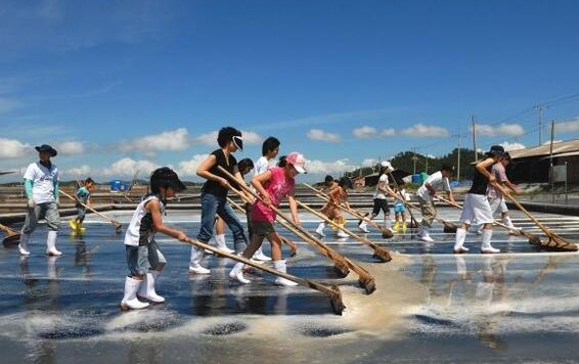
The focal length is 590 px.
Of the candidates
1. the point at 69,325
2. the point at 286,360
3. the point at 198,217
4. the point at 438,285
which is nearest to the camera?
the point at 286,360

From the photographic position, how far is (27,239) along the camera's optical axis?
9.60 metres

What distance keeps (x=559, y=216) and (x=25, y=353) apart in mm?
18189

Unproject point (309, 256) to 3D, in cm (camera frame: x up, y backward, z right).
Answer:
(-118, -939, 32)

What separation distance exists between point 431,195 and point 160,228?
7.67 metres

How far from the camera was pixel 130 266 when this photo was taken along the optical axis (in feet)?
18.3

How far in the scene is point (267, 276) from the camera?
7.24 metres

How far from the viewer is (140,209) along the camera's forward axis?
567 cm

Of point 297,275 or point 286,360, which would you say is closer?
point 286,360

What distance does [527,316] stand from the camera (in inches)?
201

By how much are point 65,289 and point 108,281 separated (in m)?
0.60

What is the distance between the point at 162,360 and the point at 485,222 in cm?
678

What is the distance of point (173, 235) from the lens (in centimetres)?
550

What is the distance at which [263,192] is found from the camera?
6509mm

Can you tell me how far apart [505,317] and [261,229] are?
2.81 meters

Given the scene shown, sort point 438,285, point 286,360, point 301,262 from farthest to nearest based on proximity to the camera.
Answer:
point 301,262 > point 438,285 > point 286,360

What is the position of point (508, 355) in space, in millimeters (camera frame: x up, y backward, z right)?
(-1170, -3997, 1480)

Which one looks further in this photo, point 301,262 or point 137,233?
point 301,262

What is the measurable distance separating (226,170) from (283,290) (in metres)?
1.93

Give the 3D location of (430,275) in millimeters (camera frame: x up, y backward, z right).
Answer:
(-1148, -7266, 1725)

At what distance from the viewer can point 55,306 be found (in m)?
5.61

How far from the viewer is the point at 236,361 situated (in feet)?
12.8

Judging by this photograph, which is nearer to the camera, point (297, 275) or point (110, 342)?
point (110, 342)
